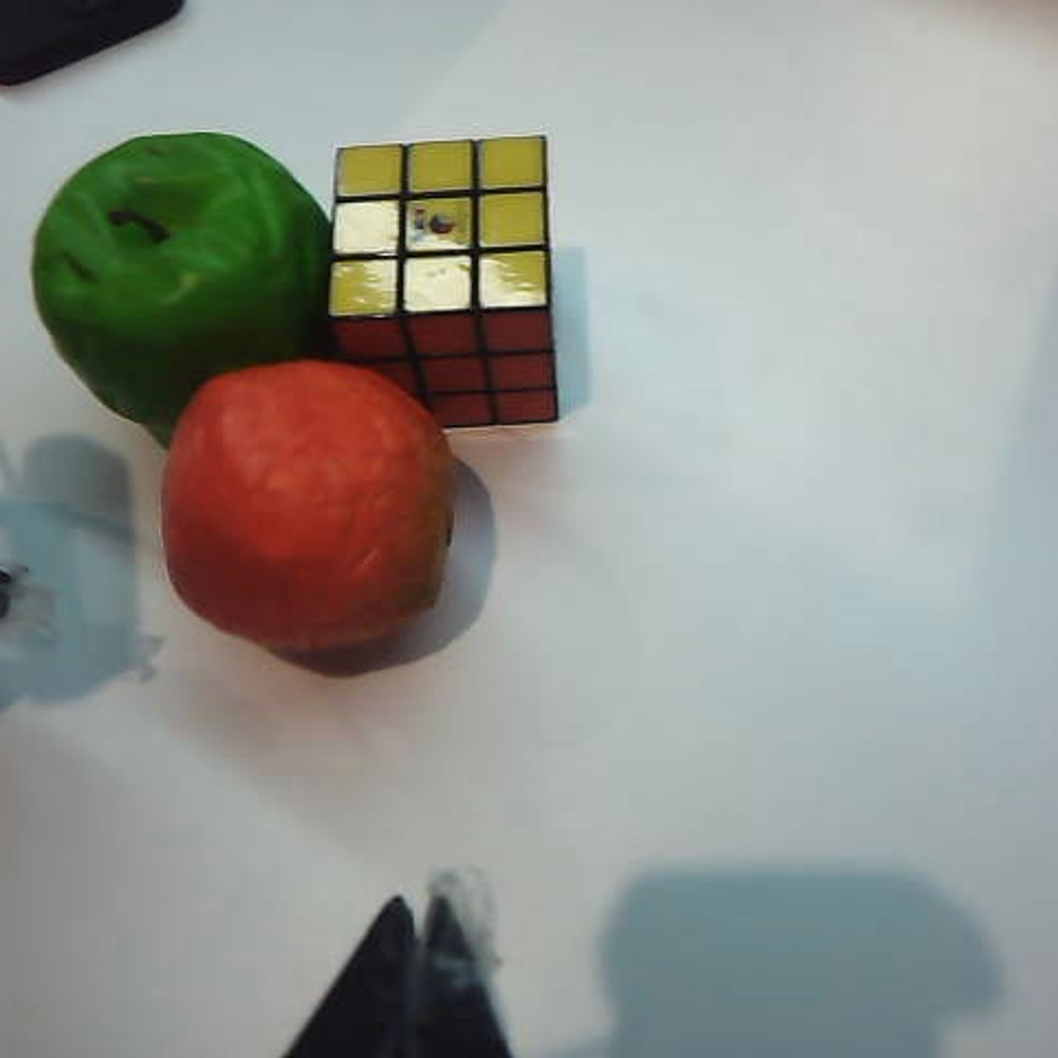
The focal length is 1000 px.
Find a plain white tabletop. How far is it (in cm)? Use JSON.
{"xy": [814, 574], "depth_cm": 27.6}
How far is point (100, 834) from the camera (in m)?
0.261
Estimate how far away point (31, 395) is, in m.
0.317
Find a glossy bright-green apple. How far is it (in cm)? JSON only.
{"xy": [175, 270], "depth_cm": 24.4}
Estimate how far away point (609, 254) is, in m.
0.324
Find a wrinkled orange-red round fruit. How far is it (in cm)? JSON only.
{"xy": [307, 503], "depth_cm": 21.4}
